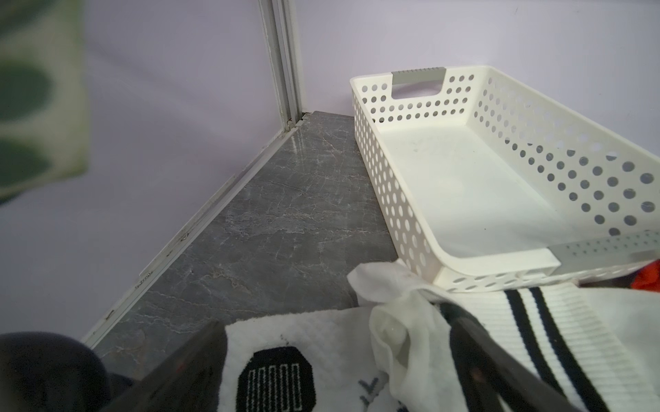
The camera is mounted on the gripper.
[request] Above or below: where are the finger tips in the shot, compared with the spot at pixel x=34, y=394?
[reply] above
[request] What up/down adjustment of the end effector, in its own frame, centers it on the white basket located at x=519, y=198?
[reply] 1.1 inches down
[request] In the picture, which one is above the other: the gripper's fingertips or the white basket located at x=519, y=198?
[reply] the white basket located at x=519, y=198
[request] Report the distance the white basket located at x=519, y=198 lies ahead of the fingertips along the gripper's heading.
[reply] 7.1 inches
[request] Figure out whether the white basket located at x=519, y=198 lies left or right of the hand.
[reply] right
